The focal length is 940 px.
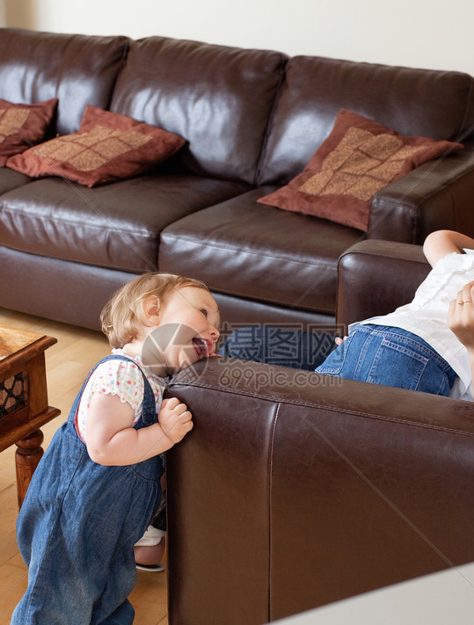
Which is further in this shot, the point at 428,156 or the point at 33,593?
the point at 428,156

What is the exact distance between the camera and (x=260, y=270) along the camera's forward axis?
9.10 ft

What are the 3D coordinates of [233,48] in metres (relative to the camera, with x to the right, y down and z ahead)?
(-0.01, -0.98, 3.55)

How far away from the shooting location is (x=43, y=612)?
5.13ft

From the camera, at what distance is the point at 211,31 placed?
162 inches

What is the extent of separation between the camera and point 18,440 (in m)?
2.04

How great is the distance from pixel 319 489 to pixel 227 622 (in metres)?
0.34

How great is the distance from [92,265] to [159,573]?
130 centimetres

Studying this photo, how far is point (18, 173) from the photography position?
3398mm

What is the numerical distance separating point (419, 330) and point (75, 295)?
1.67 metres

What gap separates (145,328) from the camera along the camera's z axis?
161 centimetres

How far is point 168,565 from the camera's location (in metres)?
1.56

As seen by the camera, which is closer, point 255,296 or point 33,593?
point 33,593

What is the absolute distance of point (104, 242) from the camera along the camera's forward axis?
9.77ft

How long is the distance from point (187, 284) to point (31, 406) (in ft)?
2.00

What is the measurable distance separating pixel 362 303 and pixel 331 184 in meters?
0.89

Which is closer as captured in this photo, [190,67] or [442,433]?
[442,433]

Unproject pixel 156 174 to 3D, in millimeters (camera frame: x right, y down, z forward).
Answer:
(-293, -500, 3440)

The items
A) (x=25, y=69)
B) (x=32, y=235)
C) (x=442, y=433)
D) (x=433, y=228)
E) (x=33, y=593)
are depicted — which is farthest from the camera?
(x=25, y=69)

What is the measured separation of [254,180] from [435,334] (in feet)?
5.98

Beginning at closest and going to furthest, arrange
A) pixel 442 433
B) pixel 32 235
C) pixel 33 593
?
pixel 442 433 → pixel 33 593 → pixel 32 235

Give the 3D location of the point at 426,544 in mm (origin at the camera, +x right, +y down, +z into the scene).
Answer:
(264, 324, 1297)

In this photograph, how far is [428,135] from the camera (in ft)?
10.1
